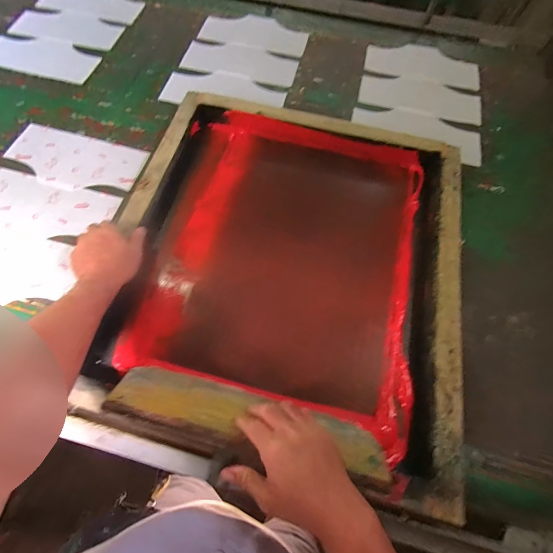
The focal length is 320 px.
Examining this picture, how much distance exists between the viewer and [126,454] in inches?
18.57

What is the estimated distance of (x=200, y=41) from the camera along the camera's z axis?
3.122ft

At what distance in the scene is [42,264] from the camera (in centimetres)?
56.7

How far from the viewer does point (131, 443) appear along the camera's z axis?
0.477m

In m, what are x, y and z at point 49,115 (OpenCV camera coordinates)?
(-0.558, -0.392, 0.757)

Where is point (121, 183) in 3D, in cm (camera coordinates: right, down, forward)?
(-34.0, -20.0, 67.8)

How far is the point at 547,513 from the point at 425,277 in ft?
1.289

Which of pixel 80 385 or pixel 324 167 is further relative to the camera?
pixel 324 167

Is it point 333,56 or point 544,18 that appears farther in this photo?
point 544,18

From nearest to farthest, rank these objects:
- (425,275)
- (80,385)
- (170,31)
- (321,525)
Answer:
(321,525)
(80,385)
(425,275)
(170,31)

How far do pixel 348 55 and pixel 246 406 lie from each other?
100.0cm

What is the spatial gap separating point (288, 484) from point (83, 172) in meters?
0.732

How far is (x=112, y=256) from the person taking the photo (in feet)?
1.614

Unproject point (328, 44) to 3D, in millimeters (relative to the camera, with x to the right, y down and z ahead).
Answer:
(146, -674, 975)

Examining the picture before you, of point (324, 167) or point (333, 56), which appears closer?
point (324, 167)

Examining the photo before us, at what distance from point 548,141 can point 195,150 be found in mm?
1890

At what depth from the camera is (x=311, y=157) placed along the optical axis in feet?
2.490

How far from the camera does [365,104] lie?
0.870 m

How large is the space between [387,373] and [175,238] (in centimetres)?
46.0

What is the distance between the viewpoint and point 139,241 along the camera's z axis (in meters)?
0.560

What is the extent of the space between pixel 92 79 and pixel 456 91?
0.987 metres

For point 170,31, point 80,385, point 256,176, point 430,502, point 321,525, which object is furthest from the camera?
point 170,31

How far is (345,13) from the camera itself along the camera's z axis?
1050 mm
